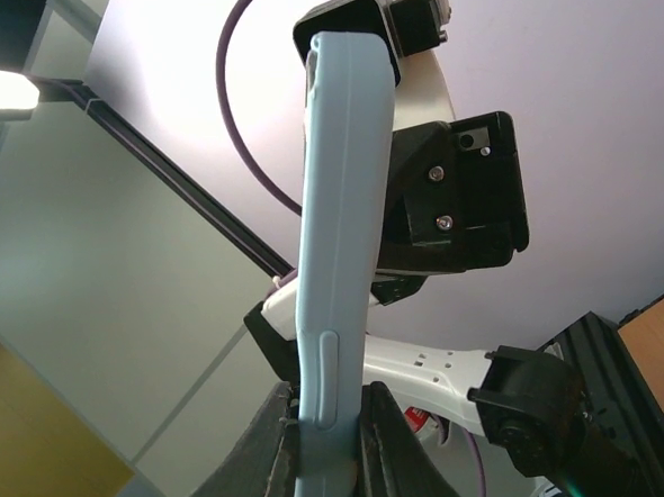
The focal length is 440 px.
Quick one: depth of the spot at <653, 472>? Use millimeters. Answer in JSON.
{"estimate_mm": 381}
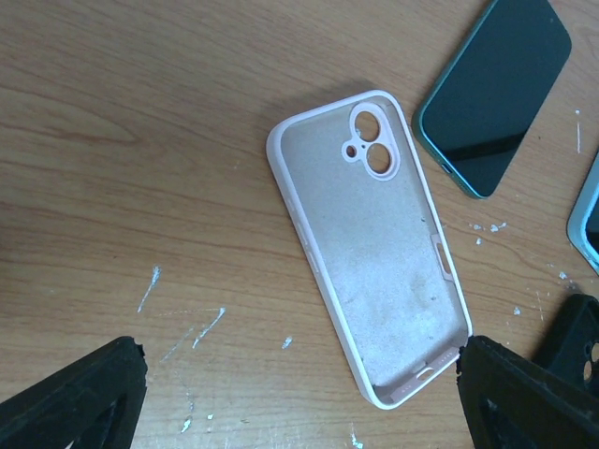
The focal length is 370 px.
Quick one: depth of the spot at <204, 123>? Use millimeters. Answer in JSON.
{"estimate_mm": 156}
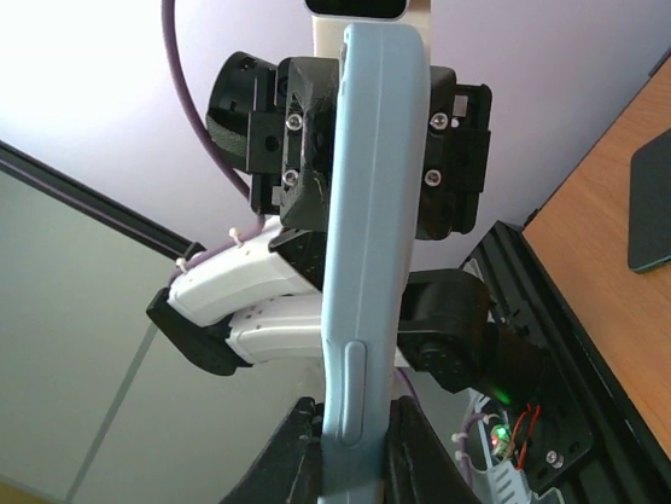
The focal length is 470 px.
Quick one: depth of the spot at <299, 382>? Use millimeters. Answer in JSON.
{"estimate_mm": 994}
